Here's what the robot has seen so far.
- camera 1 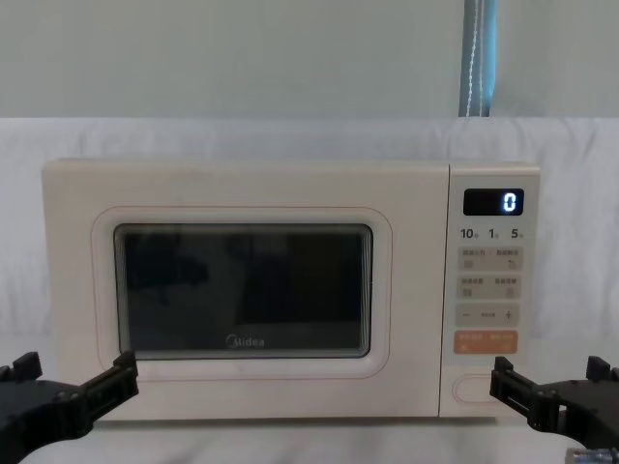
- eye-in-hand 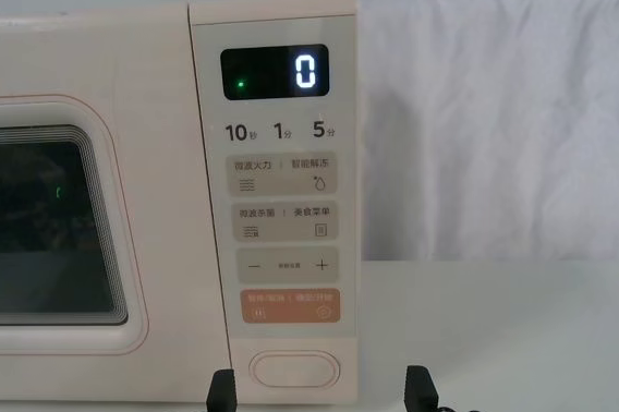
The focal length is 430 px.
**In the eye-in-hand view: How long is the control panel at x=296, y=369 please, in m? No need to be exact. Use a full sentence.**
The span of the control panel at x=296, y=369 along its longest direction is 0.24 metres.

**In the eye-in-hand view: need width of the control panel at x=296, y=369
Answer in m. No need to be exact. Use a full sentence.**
For the control panel at x=296, y=369, the width is 0.08 metres.

